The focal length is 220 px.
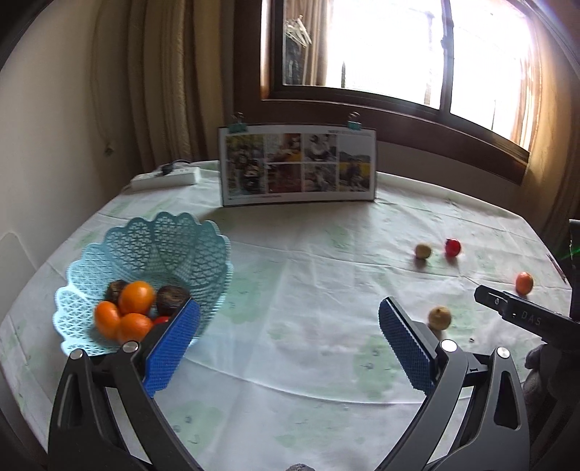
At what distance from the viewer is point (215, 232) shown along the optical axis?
9.04 inches

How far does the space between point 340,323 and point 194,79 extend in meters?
0.82

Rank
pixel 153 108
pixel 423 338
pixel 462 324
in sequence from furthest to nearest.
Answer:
pixel 153 108, pixel 462 324, pixel 423 338

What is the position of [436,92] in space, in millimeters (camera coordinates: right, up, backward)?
(625, 611, -621)

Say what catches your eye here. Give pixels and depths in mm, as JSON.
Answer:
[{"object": "tan fruit", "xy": [439, 318], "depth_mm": 180}, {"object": "photo board", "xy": [299, 165], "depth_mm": 378}, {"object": "light blue lattice basket", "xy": [189, 250], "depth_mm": 253}, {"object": "red tomato", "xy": [452, 247], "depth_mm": 276}, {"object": "yellow-green fruit", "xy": [422, 250], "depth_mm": 272}, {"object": "white power strip", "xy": [167, 178], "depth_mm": 456}]

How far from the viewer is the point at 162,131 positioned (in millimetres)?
668

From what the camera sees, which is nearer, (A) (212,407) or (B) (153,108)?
(A) (212,407)

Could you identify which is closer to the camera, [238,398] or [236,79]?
[238,398]

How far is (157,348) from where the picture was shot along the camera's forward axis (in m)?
0.07

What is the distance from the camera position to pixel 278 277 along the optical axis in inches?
10.06

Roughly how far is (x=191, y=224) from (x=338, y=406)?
0.810 ft

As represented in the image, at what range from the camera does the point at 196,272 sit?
0.785ft

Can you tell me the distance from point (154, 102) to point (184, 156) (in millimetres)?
255

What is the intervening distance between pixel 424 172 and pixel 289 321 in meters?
0.76

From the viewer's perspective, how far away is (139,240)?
25.1 centimetres

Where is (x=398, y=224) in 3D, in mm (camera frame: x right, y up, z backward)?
(192, 24, -350)

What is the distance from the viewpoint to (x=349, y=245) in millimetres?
305

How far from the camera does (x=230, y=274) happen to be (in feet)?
0.58
